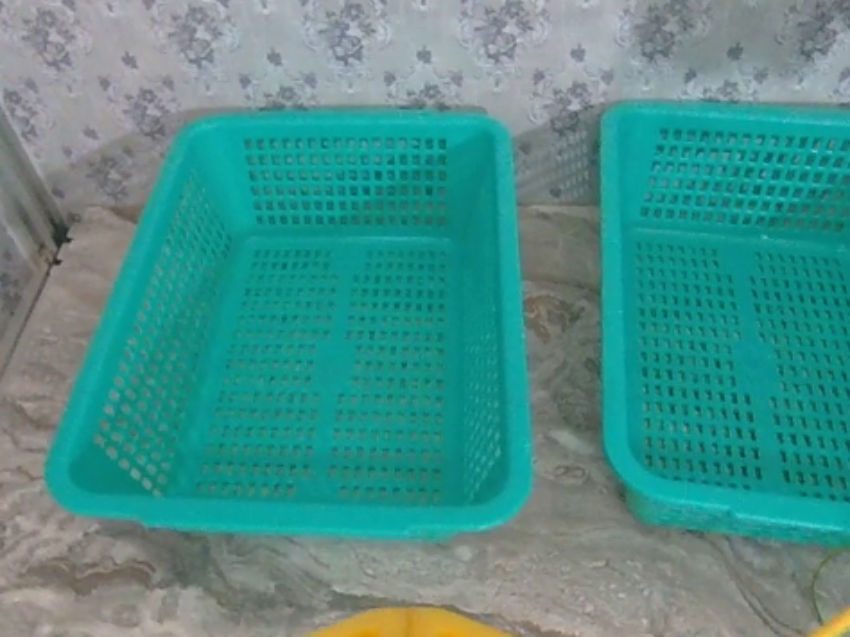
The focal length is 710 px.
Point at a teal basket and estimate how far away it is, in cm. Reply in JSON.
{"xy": [305, 368], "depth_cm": 53.8}
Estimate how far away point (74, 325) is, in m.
0.582
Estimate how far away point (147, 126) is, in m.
0.598
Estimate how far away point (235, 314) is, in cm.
57.4
